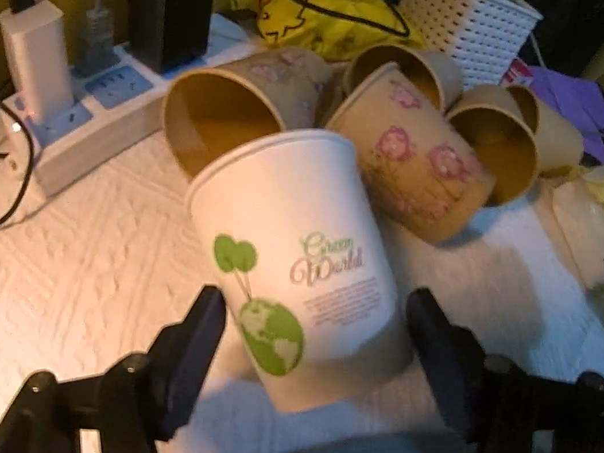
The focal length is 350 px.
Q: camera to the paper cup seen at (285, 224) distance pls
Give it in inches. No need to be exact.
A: Close to 4 in.
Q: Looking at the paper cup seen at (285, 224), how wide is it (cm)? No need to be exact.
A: I'd say 5 cm.
